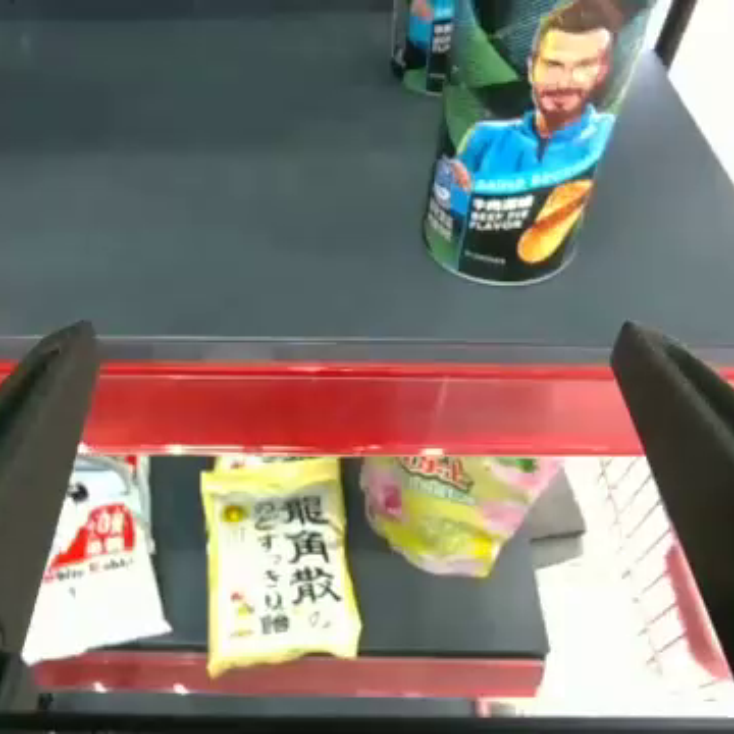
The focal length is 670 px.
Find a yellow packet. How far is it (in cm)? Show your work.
Location: (284, 608)
Edge pixels: (209, 574), (345, 555)
Size in the image = √((345 − 209)² + (574 − 555)²) = 137 px
Physical size ≈ 12.6 cm
Depth = focal length × physical size ÷ size in the image = 670 × 12.6 ÷ 137 = 61.6 cm
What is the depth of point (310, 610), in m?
0.59
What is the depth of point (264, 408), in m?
0.27
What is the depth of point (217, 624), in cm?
57.7
